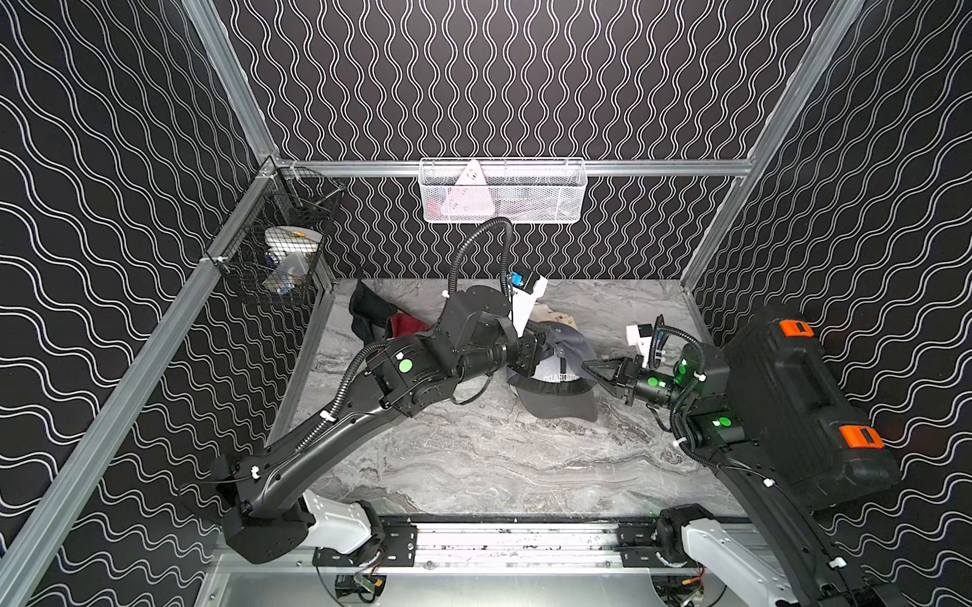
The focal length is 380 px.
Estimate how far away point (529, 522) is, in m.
0.80
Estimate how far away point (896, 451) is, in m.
0.60
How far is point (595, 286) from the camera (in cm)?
122.2
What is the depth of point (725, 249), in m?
1.08
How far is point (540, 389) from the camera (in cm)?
80.2
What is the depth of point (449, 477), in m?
0.85
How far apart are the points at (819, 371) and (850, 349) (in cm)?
6.3
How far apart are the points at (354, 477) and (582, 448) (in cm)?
52.9
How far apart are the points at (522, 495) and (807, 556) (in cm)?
50.3
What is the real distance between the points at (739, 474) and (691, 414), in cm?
10.1
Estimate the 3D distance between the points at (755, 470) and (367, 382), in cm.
51.1
